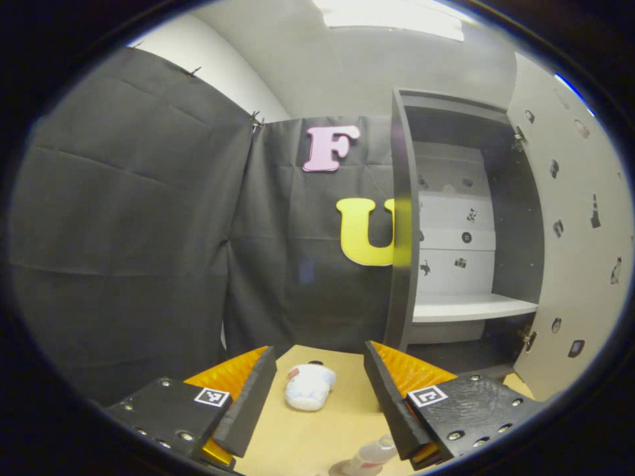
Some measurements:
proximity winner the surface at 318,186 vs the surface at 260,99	the surface at 318,186
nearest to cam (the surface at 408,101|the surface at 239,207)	the surface at 408,101
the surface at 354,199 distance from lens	93.4 centimeters
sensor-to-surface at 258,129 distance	118.9 centimeters
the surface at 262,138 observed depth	115.8 centimeters
